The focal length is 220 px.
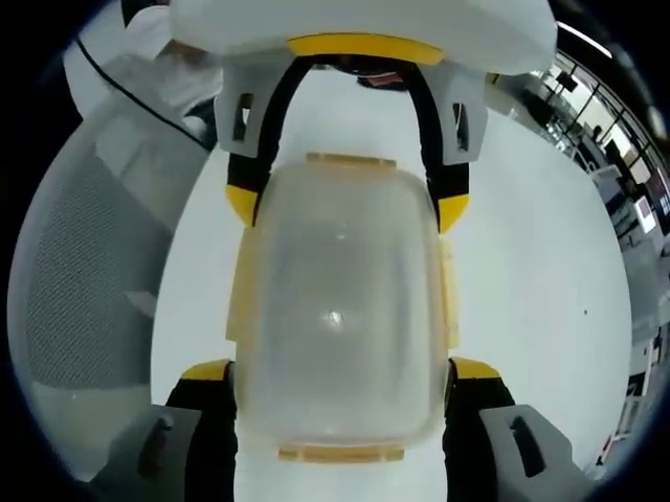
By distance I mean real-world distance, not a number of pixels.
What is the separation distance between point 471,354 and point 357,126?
304 mm

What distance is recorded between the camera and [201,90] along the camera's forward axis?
410 millimetres

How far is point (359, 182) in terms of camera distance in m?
0.152

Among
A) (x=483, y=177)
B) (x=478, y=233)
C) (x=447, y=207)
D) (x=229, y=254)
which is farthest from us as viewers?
(x=483, y=177)

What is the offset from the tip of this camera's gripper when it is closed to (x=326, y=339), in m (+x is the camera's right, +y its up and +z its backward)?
(-0.018, 0.013, 0.017)

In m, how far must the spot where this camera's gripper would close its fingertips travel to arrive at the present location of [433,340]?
0.047

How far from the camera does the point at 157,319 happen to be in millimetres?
158

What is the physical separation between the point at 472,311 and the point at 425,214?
0.362 feet

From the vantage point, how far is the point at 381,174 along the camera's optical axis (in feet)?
0.513

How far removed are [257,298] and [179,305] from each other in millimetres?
114

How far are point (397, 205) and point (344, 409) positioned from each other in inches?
5.23

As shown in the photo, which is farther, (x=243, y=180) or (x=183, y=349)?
(x=183, y=349)

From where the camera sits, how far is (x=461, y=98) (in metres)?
0.065

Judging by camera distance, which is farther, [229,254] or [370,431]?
[229,254]

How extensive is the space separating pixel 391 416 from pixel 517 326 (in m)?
0.185

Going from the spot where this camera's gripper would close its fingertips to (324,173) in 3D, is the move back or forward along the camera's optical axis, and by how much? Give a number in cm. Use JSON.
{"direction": "forward", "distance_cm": 2.5}

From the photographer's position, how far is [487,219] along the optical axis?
0.731ft

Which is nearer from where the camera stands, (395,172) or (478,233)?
(395,172)

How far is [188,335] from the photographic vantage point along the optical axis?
0.158m

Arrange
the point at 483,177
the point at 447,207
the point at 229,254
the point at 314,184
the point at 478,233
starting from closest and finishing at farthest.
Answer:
1. the point at 447,207
2. the point at 314,184
3. the point at 229,254
4. the point at 478,233
5. the point at 483,177

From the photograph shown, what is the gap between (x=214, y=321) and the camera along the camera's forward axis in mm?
165

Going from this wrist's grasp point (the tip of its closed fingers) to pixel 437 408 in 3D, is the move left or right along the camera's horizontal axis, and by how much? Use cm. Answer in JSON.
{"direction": "right", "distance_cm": 4.8}

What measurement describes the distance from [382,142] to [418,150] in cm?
4.9

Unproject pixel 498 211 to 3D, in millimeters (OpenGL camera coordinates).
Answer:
(208, 60, -230)

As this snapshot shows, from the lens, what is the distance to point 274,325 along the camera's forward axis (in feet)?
0.370

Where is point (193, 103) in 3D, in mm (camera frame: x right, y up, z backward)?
(-414, 442, -410)

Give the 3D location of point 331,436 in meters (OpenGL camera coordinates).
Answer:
(-0.004, -0.098, -0.092)
